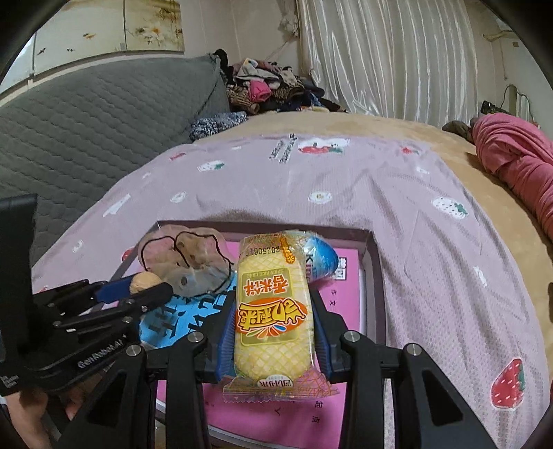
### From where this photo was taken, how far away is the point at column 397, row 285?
0.192 m.

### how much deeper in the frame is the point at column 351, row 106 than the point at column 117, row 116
1.189 m.

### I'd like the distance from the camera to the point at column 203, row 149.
0.656 m.

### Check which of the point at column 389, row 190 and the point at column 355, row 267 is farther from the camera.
The point at column 389, row 190.

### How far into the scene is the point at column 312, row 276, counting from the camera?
0.190 m.

